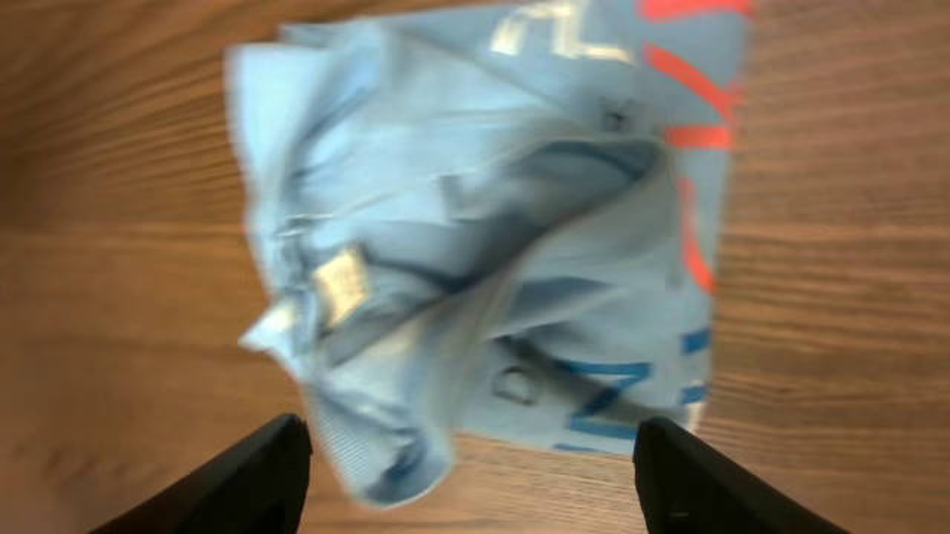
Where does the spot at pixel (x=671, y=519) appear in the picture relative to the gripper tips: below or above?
In the picture, the spot at pixel (x=671, y=519) is below the gripper tips.
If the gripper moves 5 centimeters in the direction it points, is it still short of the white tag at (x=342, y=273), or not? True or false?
True.
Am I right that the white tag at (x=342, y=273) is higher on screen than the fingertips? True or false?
True.
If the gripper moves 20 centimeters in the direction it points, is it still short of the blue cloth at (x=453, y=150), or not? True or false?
False.
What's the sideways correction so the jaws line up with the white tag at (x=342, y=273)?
It's 5 centimeters left.
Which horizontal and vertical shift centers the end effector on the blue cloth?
Correction is 1 centimeter left and 4 centimeters up.
